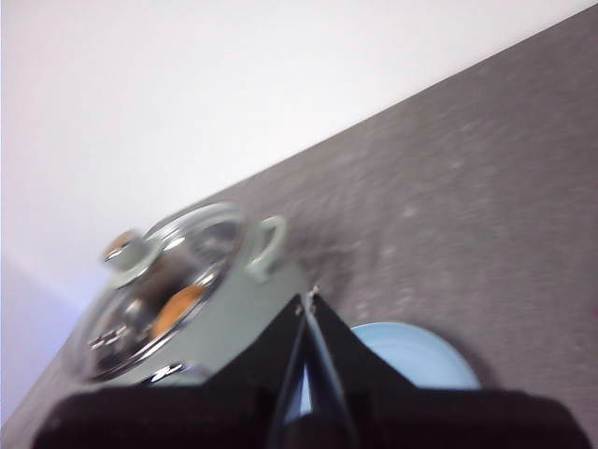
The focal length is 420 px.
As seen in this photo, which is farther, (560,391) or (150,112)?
(150,112)

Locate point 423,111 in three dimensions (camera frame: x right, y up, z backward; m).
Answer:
(0.189, 0.180, -0.682)

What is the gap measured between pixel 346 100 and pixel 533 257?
521 mm

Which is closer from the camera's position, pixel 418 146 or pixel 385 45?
pixel 418 146

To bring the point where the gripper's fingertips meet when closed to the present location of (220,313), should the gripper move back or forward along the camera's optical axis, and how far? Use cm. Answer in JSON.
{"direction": "forward", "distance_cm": 23.3}

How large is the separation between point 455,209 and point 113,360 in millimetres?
408

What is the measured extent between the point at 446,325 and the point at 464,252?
0.08 metres

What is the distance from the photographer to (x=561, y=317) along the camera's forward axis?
0.31 metres

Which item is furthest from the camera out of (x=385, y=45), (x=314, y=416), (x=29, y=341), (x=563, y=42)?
(x=29, y=341)

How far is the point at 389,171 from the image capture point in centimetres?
61.2

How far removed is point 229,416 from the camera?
0.174ft

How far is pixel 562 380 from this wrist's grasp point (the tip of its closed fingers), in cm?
23.8

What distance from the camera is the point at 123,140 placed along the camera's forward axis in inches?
37.51

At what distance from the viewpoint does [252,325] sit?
0.39m

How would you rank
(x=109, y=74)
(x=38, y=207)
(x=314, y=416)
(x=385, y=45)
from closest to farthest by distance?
(x=314, y=416)
(x=385, y=45)
(x=109, y=74)
(x=38, y=207)

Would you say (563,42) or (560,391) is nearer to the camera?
(560,391)

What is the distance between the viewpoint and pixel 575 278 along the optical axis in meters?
0.33

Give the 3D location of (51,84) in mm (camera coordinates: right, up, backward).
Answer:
(-531, 289, -883)

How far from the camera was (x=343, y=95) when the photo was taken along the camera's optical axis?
792 millimetres

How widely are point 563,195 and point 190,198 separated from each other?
850 mm

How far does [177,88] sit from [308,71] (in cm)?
26.8

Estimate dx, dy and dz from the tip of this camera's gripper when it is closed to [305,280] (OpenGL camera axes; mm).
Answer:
(-2, -38, -338)

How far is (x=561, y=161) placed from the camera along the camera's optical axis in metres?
0.42

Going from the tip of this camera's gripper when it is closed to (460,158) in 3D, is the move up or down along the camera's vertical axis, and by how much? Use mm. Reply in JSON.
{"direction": "up", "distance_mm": 107}

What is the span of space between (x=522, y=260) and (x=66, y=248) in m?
1.19

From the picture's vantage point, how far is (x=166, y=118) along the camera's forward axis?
897 mm

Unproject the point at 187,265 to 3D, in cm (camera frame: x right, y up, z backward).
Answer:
(-15.3, -5.4, -54.2)
